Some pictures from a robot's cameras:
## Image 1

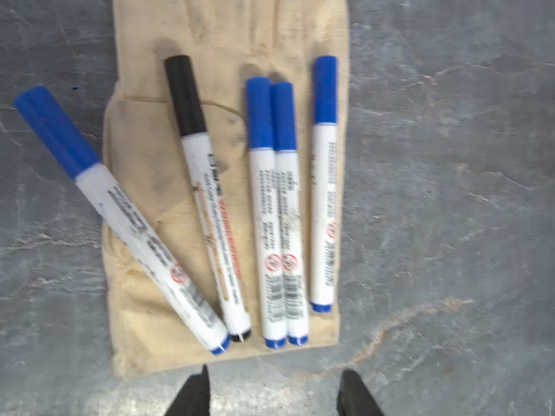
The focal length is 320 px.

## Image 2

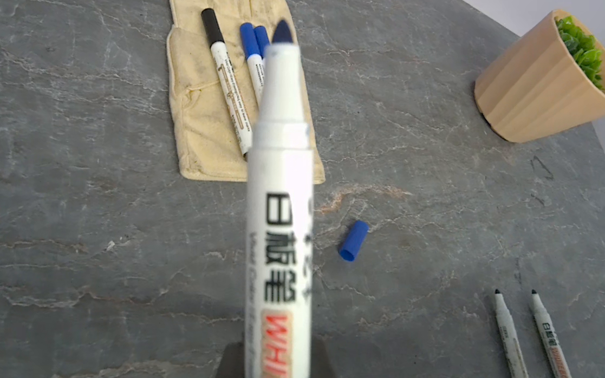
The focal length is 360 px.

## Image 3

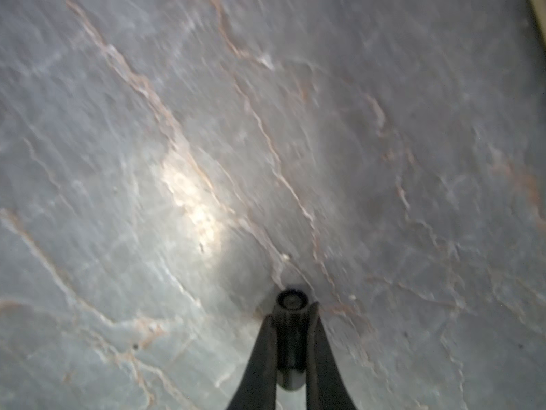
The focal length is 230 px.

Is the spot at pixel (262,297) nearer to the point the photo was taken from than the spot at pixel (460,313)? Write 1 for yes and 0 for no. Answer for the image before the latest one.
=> 1
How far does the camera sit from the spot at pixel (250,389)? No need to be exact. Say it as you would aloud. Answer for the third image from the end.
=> one hundred ninety-five millimetres
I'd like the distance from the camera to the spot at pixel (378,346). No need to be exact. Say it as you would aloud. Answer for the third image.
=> one hundred two millimetres
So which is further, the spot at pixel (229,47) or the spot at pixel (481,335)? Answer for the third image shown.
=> the spot at pixel (481,335)
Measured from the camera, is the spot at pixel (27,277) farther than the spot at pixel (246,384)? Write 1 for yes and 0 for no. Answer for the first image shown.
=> 0
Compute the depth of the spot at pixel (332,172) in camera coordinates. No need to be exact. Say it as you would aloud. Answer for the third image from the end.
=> one hundred eighty-five millimetres
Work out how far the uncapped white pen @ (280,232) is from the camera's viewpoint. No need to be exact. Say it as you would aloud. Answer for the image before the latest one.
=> sixty-seven millimetres
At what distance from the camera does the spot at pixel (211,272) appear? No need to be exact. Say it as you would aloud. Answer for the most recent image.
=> ninety-seven millimetres
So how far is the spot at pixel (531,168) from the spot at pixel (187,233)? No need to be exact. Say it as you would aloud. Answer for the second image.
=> five hundred millimetres
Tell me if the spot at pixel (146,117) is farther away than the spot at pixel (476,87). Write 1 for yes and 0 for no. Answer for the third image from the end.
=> 0
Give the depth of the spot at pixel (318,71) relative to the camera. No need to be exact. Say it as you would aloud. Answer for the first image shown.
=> one hundred eighty-two millimetres
